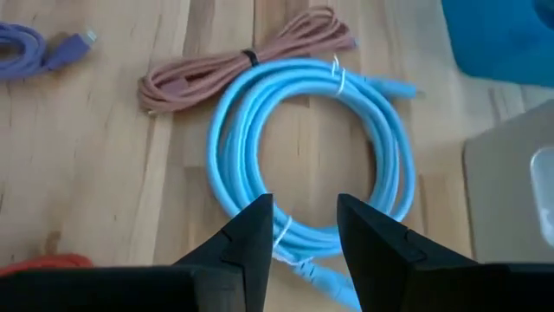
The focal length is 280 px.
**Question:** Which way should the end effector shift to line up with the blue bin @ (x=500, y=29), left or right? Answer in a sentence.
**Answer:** From the hand's current position, the blue bin is to the right.

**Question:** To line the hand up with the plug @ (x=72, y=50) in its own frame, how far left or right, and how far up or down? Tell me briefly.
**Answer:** It's 5.0 inches left and 2.2 inches up.

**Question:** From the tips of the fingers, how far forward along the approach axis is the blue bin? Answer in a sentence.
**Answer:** Along where the gripper points, the separation between its tips and the blue bin is 5.4 inches.

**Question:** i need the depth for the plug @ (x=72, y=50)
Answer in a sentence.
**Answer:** Seen from the camera, the plug @ (x=72, y=50) lies at a depth of 6.0 inches.

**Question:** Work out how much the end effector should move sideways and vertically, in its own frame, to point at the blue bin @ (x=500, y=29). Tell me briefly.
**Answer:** Move 6.1 inches right and 2.8 inches up.

